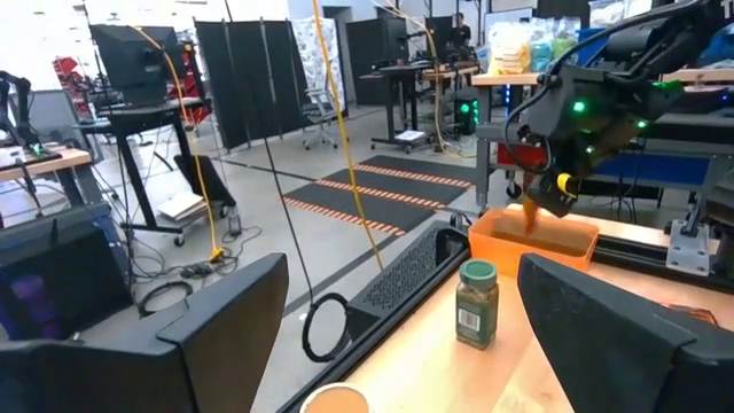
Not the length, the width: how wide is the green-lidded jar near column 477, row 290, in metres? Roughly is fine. 0.05 metres
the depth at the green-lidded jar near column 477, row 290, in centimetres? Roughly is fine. 45 centimetres
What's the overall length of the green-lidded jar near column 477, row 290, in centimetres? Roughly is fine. 11 centimetres
